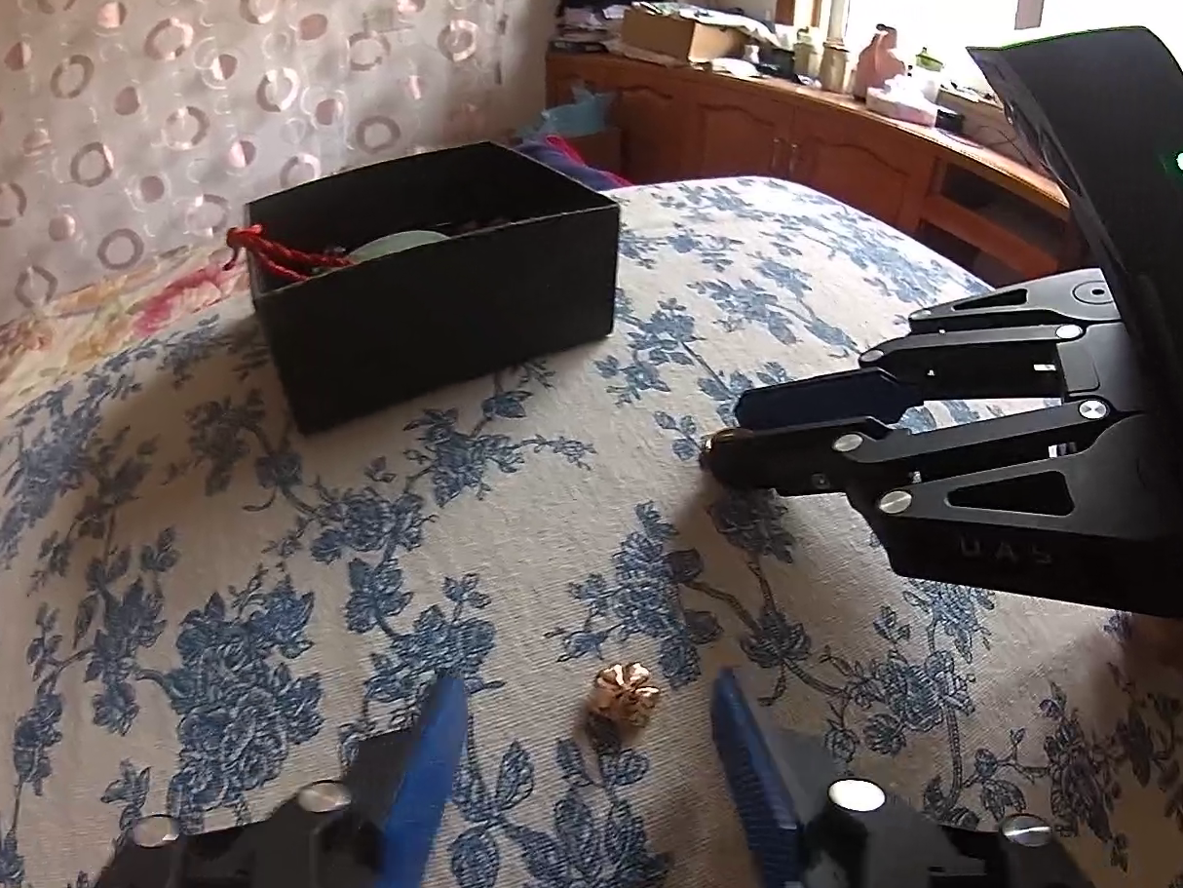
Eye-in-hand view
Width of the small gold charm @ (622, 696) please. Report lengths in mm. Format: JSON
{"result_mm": 15}
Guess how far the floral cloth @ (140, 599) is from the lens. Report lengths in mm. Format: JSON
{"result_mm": 145}
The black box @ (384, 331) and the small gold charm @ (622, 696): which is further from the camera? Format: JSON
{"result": "black box"}
